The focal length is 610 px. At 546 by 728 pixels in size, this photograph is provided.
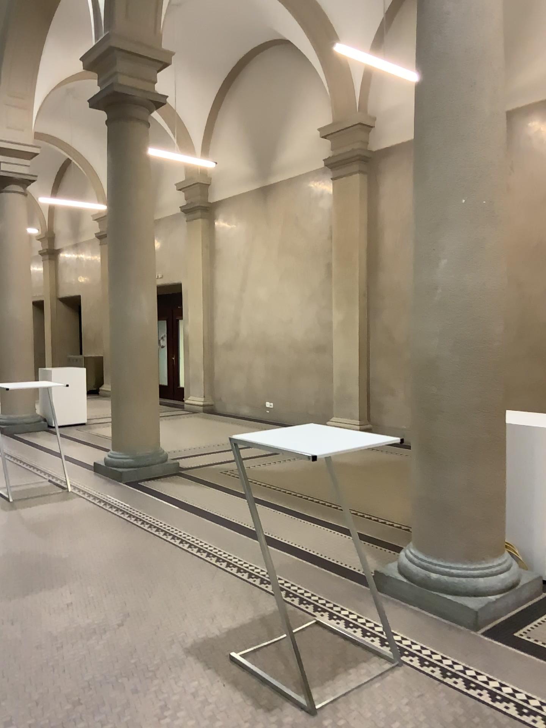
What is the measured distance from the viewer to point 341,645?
3.03m

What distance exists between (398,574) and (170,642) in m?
1.38

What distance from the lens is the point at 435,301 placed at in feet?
11.3

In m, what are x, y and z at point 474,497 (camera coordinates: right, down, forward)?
(1.15, 0.80, 3.44)

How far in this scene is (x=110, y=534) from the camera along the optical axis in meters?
4.72

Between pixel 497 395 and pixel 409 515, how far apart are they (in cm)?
92

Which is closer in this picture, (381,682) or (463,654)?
(381,682)

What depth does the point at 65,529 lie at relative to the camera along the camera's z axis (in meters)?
4.82

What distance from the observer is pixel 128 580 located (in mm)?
3893

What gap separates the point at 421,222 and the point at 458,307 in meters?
0.56

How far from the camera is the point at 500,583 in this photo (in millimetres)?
3396

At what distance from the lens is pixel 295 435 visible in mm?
2963

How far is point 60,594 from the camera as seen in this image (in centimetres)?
369

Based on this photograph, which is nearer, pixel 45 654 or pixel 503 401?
pixel 45 654

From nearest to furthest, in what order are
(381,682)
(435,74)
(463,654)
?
(381,682), (463,654), (435,74)

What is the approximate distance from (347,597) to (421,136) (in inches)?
109

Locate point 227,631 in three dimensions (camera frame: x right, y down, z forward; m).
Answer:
(-0.24, 1.47, 3.23)

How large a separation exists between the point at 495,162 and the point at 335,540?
2.86 meters

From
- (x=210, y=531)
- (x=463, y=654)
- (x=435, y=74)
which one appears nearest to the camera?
(x=463, y=654)

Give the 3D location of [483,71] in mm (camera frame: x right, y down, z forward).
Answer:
(1162, -1565, 3328)

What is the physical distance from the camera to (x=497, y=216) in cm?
343

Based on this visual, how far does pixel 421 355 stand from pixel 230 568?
1911 millimetres

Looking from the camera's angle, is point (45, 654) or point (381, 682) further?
point (45, 654)
